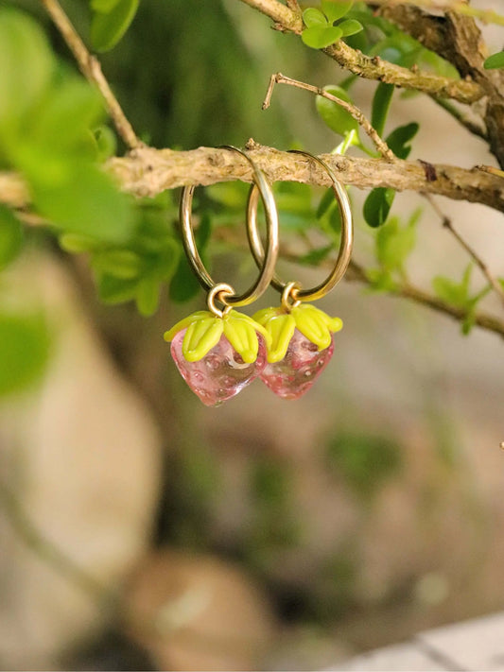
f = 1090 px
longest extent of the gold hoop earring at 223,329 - 3.2 centimeters
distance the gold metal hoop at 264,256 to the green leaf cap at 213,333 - 1.2 centimeters
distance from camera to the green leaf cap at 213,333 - 13.5 centimeters
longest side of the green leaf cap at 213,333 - 1.3 centimeters
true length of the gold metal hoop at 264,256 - 1.9 centimeters
